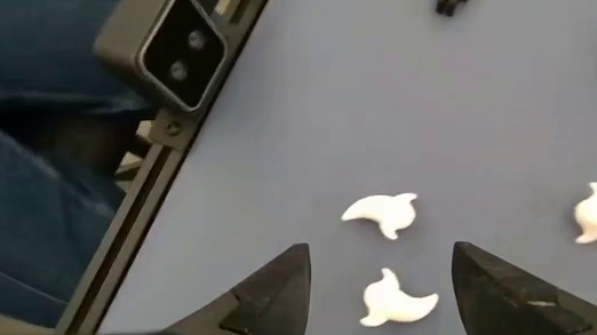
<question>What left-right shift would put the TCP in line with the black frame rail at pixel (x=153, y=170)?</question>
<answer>11.4cm left.</answer>
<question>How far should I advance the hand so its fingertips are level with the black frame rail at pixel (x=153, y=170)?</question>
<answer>9.7cm.</answer>
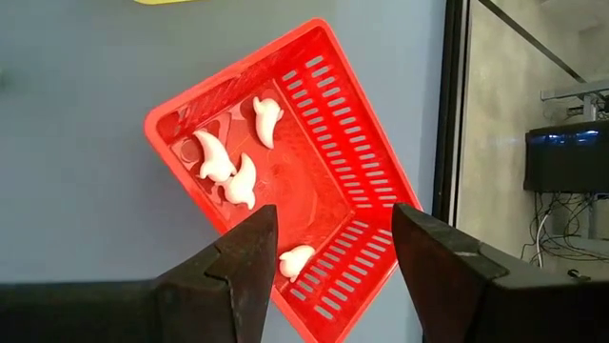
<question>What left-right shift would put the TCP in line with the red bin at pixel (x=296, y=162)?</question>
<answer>1.6cm left.</answer>
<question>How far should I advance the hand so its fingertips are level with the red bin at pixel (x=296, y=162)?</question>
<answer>11.3cm.</answer>
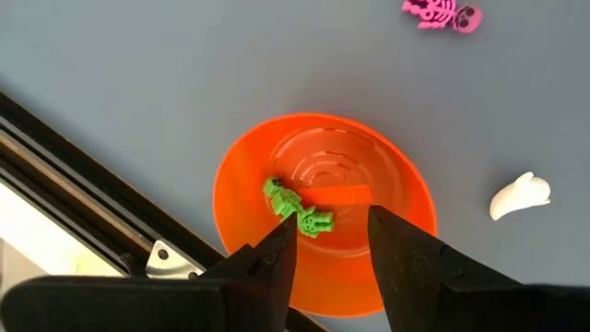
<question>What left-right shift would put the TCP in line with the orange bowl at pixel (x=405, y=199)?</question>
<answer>5.2cm right.</answer>
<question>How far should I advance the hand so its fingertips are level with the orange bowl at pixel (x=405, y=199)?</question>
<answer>6.1cm.</answer>
